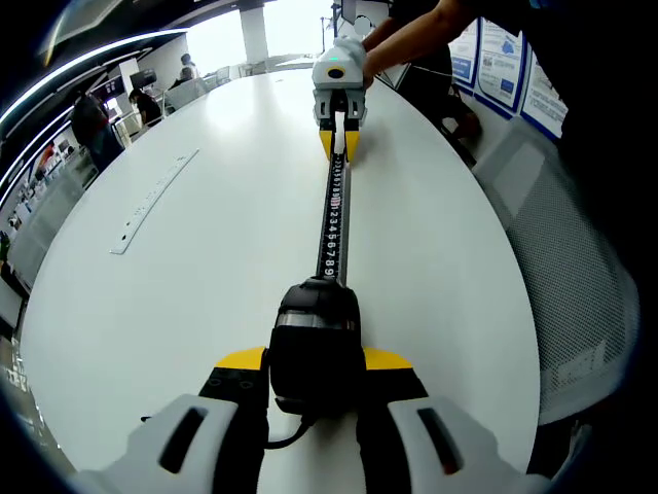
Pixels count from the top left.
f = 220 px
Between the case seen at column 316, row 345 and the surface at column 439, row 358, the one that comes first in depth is the case seen at column 316, row 345.
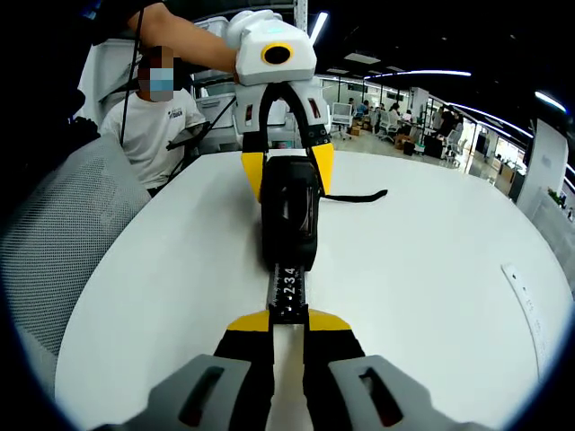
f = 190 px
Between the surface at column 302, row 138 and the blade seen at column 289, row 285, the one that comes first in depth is the blade seen at column 289, row 285.
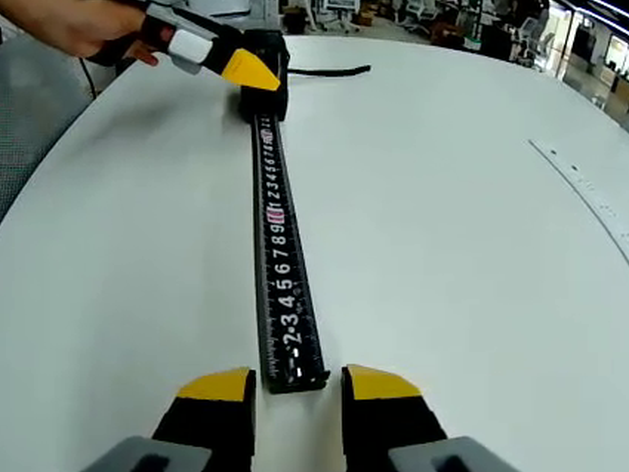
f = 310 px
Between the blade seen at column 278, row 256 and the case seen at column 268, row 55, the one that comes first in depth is the blade.
